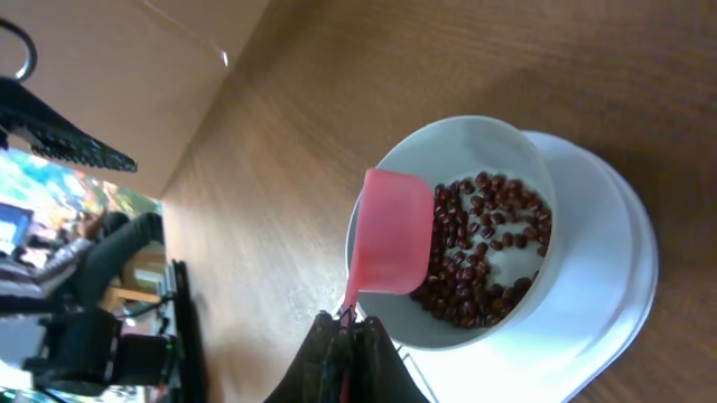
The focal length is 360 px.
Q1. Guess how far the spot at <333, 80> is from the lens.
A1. 19.1 in.

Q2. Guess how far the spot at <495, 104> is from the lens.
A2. 11.2 in.

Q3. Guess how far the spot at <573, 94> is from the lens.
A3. 9.5 in.

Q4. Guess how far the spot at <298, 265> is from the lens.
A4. 15.7 in.

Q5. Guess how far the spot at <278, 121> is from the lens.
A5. 22.4 in.

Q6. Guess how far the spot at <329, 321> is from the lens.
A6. 3.3 in.

